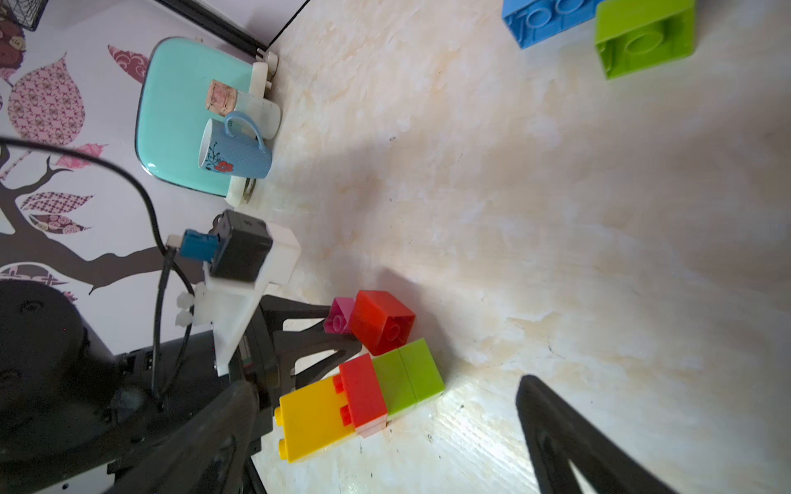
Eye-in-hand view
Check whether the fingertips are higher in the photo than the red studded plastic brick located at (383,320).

No.

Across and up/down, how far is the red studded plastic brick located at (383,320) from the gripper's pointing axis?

It's 0.3cm left and 5.3cm down in the gripper's frame.

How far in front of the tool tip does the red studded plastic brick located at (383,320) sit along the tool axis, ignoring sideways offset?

About 9.4cm along the axis.

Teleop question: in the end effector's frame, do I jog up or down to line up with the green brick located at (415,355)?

For pointing at the green brick located at (415,355), the required vertical shift in the gripper's own frame is down.

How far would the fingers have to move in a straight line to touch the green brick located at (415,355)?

Around 9.2cm, I'd say.

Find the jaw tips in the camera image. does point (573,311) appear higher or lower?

In the camera image, point (573,311) appears higher than the jaw tips.

